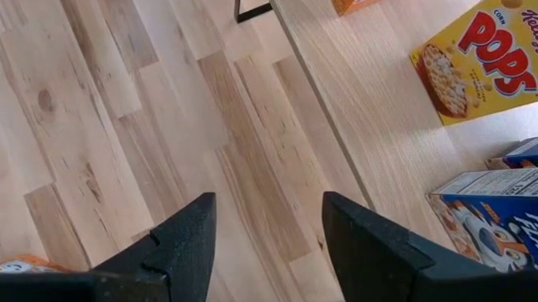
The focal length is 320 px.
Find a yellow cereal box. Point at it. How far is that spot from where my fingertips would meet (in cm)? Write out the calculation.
Where the fingertips would meet: pixel (274, 204), depth ~ 10.9 cm
Yellow cereal box: pixel (485, 63), depth ~ 21.9 cm
Ahead = object depth - fingertip depth = 21.9 - 10.9 = 11.0 cm
Right of the fingertips ~ 15.6 cm
Down from the fingertips ~ -7.8 cm
Straight-line distance = sqrt(ahead**2 + right**2 + down**2) = sqrt(11.0**2 + 15.6**2 + (-7.8)**2) = 20.6 cm
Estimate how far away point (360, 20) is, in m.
0.29
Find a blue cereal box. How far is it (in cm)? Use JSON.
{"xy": [493, 205], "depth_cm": 20.6}
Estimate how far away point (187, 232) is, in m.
0.07
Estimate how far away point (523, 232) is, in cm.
19.3
